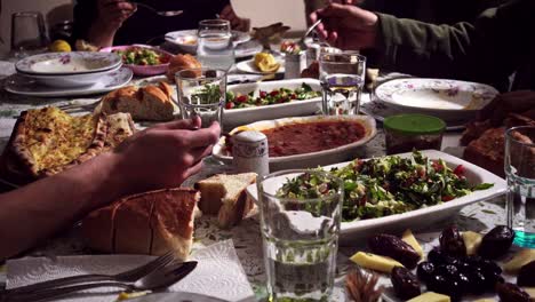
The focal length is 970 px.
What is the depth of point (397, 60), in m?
2.15
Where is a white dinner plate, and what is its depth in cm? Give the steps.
Location: (418, 214)
Edges: (256, 200), (505, 184)
Size in pixels = sqrt((505 - 256)^2 + (200 - 184)^2) = 250 px
Actual size: about 32.0 cm
Distance = focal length * actual size / size in pixels = 970 * 32.0 / 250 = 124.2 cm
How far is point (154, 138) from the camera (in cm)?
129.7
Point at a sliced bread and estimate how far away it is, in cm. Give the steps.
Location: (141, 102)
Edges: (102, 102), (172, 102)
Size in pixels = 172 - 102 = 70 px
Actual size: about 12.7 cm
Distance = focal length * actual size / size in pixels = 970 * 12.7 / 70 = 176.0 cm
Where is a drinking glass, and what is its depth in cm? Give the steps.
Location: (342, 81)
Edges: (340, 114), (343, 52)
Size in pixels = sqrt((343 - 340)^2 + (114 - 52)^2) = 62 px
Actual size: about 11.2 cm
Distance = focal length * actual size / size in pixels = 970 * 11.2 / 62 = 175.2 cm
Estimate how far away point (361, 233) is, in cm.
122.0
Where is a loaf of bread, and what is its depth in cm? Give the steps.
Location: (144, 223)
Edges: (82, 233), (193, 215)
Size in pixels = sqrt((193 - 82)^2 + (233 - 215)^2) = 112 px
Actual size: about 14.1 cm
Distance = focal length * actual size / size in pixels = 970 * 14.1 / 112 = 122.1 cm
